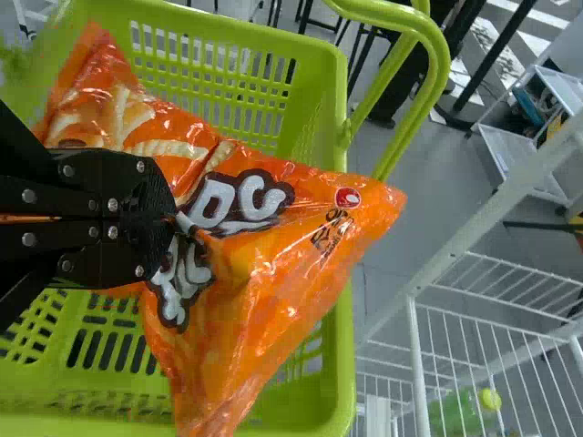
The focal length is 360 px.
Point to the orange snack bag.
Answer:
(272,273)

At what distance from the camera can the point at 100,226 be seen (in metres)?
0.124

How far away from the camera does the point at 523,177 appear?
332 mm

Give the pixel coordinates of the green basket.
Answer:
(342, 364)

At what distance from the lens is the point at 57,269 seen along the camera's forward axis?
10.8 cm

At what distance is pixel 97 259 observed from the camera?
0.125 m

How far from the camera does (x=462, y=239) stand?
0.398 meters

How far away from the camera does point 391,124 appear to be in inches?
81.55
